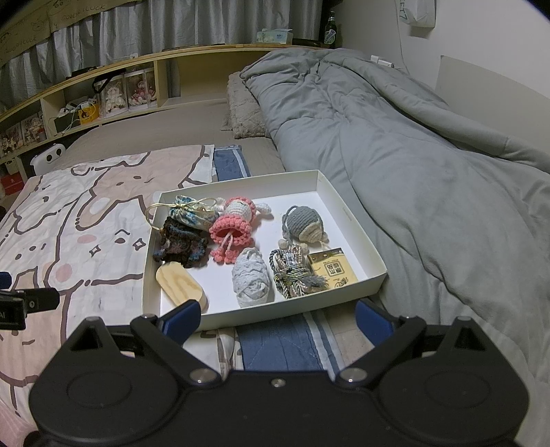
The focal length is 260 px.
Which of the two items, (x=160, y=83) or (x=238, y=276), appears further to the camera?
(x=160, y=83)

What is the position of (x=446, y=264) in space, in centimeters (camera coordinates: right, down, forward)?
(18.9, 3.0, 25.0)

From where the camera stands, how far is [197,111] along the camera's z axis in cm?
100.2

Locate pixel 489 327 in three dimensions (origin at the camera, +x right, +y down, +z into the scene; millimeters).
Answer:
(222, 95, 196)

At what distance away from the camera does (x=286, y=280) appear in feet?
1.08

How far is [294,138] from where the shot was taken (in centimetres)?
61.7

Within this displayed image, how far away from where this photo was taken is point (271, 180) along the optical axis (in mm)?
482

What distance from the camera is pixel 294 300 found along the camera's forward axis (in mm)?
286

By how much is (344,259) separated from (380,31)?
1.19 m

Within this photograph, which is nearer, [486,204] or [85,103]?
[486,204]

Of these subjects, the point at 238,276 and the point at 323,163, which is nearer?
the point at 238,276

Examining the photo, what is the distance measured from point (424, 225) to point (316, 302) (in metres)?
0.17

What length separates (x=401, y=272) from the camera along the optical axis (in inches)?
11.90

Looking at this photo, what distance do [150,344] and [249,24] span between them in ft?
5.24

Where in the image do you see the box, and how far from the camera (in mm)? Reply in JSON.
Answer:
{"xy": [354, 220], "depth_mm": 387}

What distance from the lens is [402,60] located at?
806 mm

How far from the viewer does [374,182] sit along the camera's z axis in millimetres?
398

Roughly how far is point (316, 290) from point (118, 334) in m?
0.25
